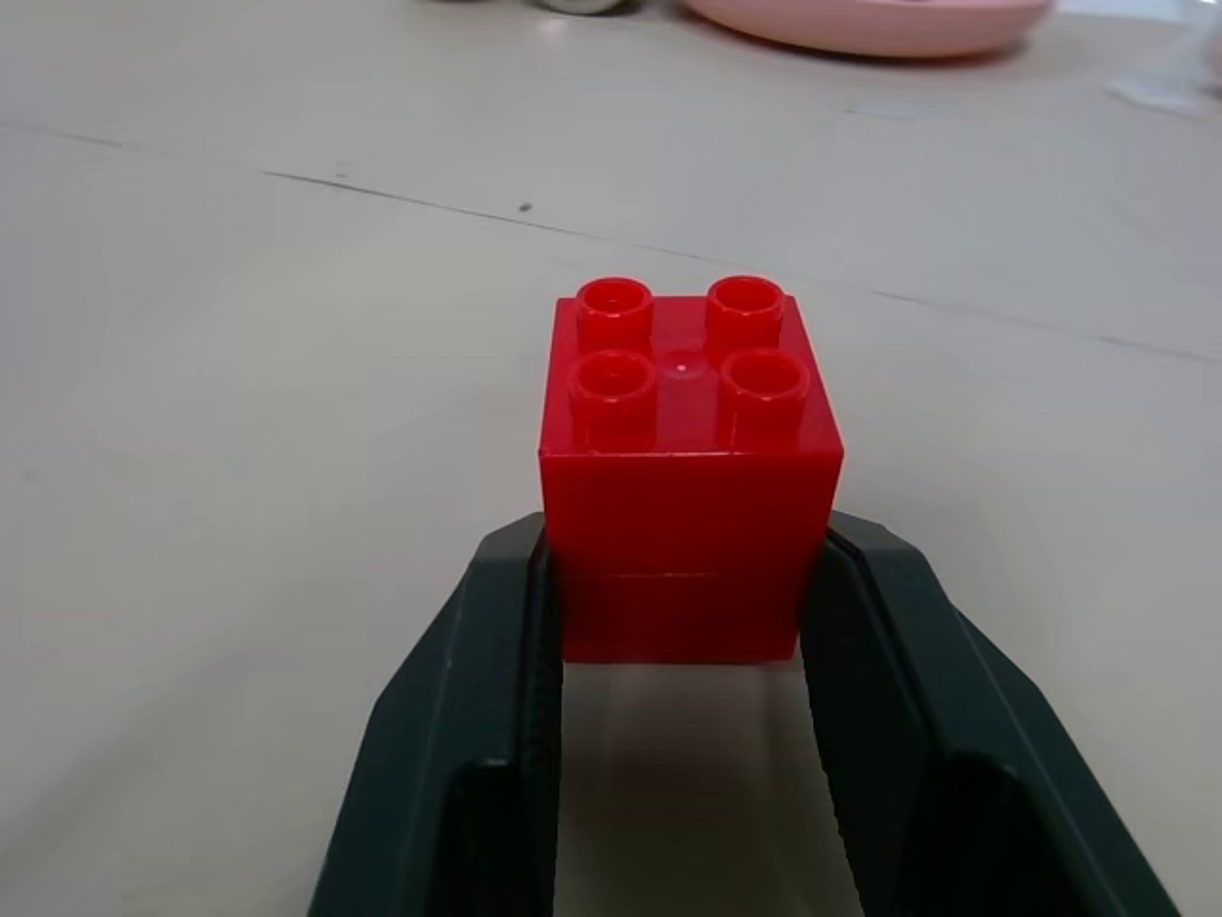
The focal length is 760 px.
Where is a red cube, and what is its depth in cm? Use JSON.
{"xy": [694, 453], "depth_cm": 7.5}
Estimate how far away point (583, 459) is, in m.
0.08
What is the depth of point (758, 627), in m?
0.09
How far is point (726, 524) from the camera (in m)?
0.08
